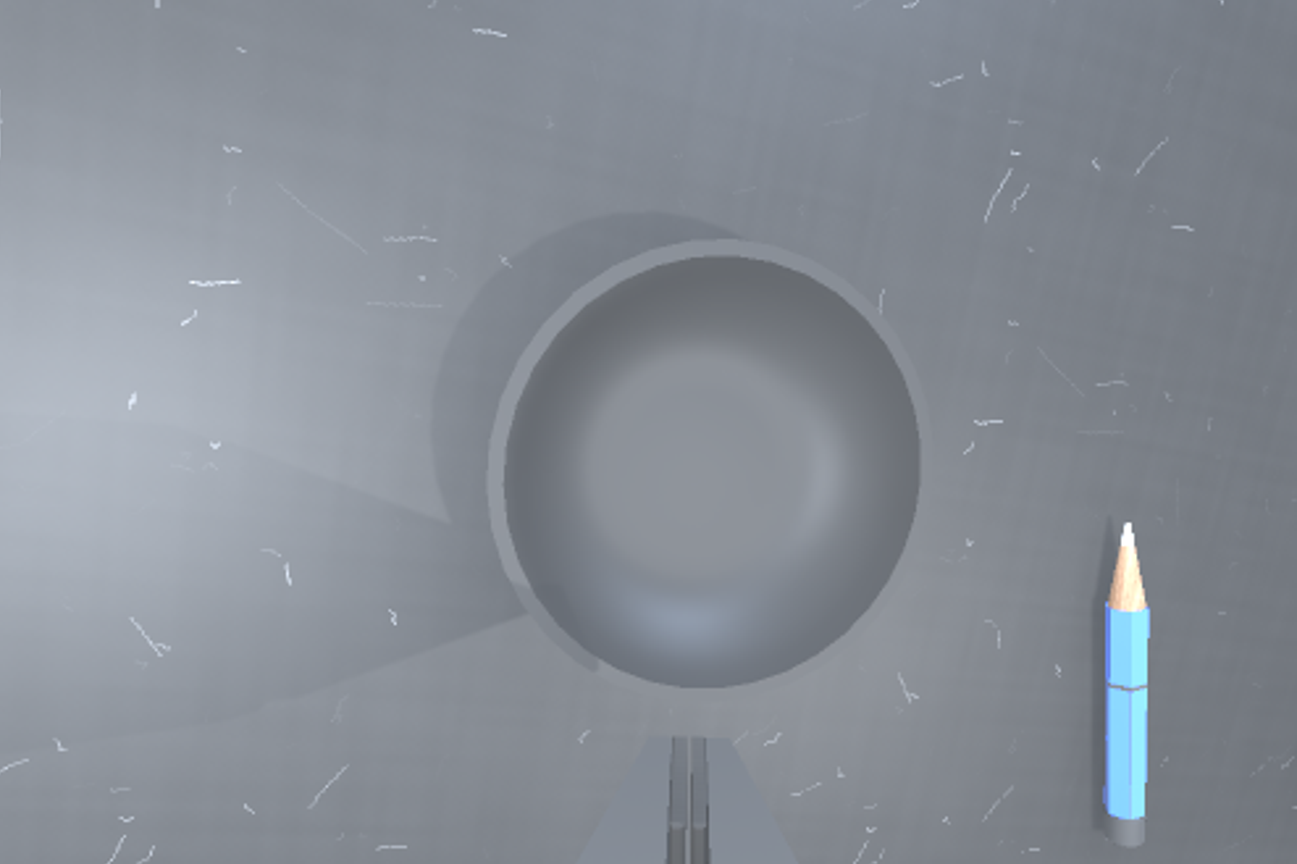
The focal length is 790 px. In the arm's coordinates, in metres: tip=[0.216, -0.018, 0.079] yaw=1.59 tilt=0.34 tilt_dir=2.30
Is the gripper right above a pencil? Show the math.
Pencil: pixel (1125, 702)
Where the gripper would land: (644, 680)
Offset right in the picture ≈ 0.136 m
Offset up in the picture ≈ -0.025 m
Picture right, in the arm's axes = (cos(yaw), sin(yaw)) = (cos(1.59), sin(1.59)) = (-0.019, 1.000)
Picture up, in the arm's axes = (-sin(yaw), cos(yaw)) = (-1.000, -0.019)
Move = offset right × picture right + offset up × picture up = 0.136 × (-0.019, 1.000) + (-0.025) × (-1.000, -0.019) = (0.022, 0.136) m
Target = tip + move = (0.216, -0.018) + (0.022, 0.136) = (0.238, 0.118) m
Distance to move = √(0.022² + 0.136²) = 0.138 m
Lined up (within 0.02 m)? 0.138 ≥ 0.02, so no
